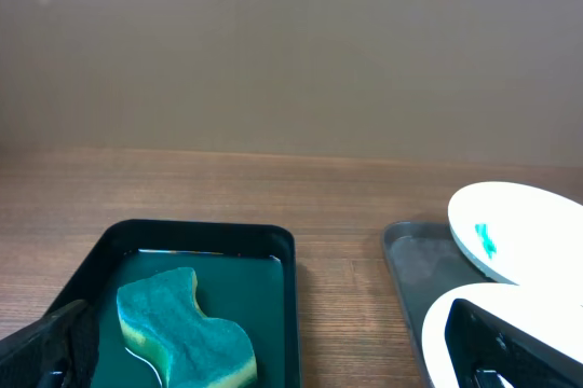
To look directly at the green sponge @ 197,348, should a person sharing the camera's viewpoint turn left or right?
=> Left
If the camera pans right, will the green sponge @ 197,348 drift toward the middle of the frame?
=> No
